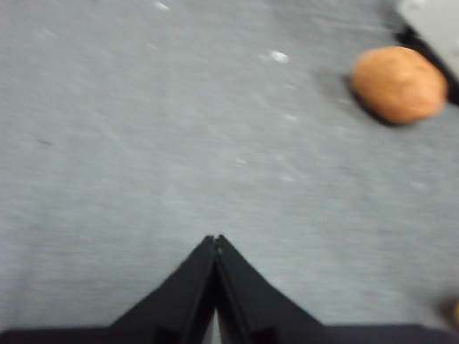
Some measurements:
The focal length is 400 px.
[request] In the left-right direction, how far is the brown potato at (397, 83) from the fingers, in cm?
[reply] right: 15.7
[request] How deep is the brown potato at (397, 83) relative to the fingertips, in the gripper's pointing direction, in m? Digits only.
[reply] 0.247
